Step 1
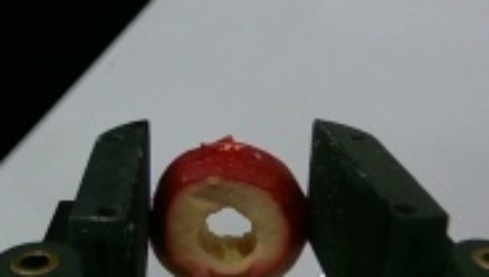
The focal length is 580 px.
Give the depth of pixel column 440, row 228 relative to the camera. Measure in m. 0.07
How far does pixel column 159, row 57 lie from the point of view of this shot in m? 0.46
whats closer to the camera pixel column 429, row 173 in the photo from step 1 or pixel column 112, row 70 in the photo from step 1 pixel column 429, row 173 in the photo from step 1
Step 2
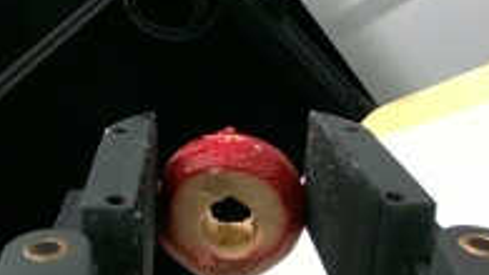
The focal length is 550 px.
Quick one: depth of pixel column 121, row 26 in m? 1.39
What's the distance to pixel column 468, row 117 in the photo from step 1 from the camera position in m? 0.27
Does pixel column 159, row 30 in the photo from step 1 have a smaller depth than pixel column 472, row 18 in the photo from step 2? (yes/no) yes
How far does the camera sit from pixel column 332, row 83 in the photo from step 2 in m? 1.51
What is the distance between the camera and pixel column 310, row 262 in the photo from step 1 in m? 0.26
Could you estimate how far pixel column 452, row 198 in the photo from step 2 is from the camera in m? 0.37
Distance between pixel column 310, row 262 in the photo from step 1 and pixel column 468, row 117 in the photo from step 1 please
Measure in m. 0.10
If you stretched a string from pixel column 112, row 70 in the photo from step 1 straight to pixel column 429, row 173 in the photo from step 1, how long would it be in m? 0.31
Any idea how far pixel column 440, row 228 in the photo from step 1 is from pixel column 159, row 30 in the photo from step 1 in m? 0.45
